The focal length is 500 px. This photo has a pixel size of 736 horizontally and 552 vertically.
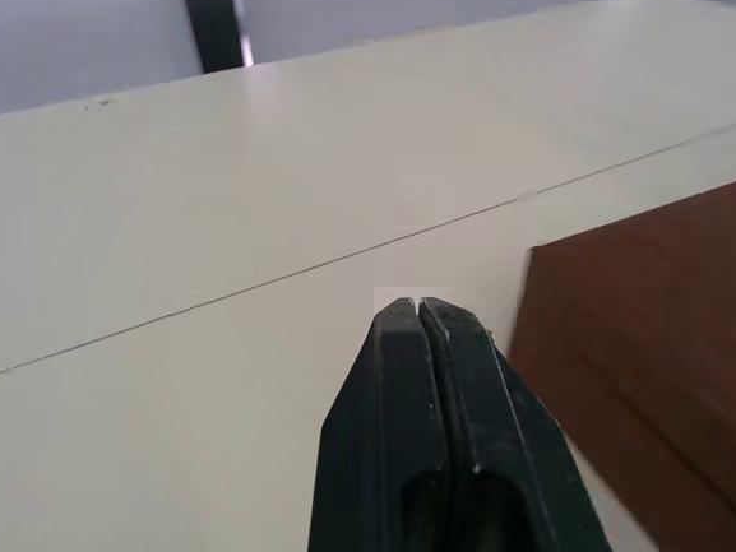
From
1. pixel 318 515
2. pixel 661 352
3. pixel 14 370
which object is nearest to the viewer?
pixel 318 515

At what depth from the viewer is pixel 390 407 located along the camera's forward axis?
0.210ft

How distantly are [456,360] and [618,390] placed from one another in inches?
5.43

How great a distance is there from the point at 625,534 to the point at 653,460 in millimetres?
47

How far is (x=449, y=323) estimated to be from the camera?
0.269ft

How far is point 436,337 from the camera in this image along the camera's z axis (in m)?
0.078

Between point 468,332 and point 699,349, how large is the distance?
12.3 centimetres

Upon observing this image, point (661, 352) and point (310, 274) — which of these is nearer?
point (661, 352)

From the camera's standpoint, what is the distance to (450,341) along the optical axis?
0.248 feet

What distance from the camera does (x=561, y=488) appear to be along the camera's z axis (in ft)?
0.191

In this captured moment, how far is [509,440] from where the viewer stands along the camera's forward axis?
6.1 cm

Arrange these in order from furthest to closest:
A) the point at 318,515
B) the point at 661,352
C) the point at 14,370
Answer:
the point at 14,370
the point at 661,352
the point at 318,515

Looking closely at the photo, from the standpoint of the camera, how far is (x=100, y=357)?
309 mm

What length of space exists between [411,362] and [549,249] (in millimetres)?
149

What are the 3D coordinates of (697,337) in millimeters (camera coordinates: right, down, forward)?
(109, 20, 164)

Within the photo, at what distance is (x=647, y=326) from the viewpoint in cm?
16.9

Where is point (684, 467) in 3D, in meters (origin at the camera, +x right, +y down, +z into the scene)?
(0.105, 0.063, 0.166)

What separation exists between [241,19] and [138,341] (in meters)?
0.690

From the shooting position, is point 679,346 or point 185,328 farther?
point 185,328

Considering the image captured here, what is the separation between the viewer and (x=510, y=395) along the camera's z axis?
68 mm

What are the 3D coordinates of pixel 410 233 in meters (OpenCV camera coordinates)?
(0.030, -0.030, 0.358)

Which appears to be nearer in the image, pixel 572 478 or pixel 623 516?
pixel 572 478
